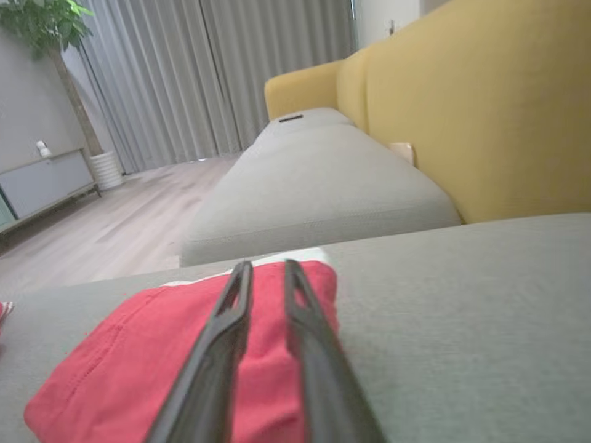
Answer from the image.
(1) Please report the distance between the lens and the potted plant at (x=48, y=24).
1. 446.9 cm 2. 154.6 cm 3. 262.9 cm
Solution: 3
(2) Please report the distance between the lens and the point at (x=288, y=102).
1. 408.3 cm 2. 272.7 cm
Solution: 2
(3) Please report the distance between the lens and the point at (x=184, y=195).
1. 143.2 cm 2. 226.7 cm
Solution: 2
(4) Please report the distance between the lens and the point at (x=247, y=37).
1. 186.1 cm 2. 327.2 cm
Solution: 2
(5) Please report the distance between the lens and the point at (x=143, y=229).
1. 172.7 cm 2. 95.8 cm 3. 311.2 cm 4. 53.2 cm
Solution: 1
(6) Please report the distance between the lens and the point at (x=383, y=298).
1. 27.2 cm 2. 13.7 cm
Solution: 1
